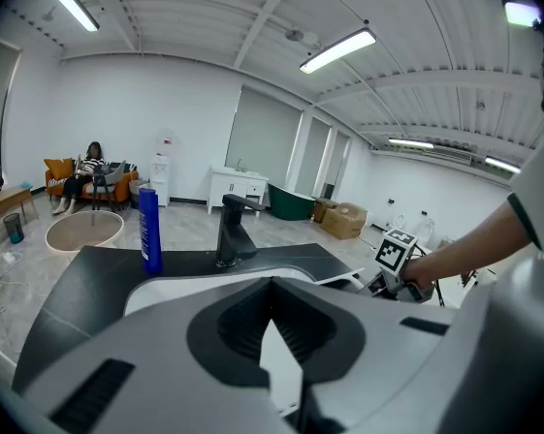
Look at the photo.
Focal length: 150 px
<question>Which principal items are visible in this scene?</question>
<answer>The scene includes a blue cylindrical container, a black faucet, a dark countertop, a green bathtub, cardboard boxes, a white cabinet, a seated person and an arm beside a black-and-white marker cube.</answer>
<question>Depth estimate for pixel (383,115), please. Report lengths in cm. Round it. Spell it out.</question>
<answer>two hundred thirty-nine centimetres</answer>
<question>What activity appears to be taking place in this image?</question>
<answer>A gripper is positioned over a dark countertop beside a black faucet, although the exact task is not clear.</answer>
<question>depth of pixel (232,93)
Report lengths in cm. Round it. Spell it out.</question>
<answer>two hundred twelve centimetres</answer>
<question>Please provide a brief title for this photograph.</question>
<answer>Gripper View of a White-Walled Room</answer>
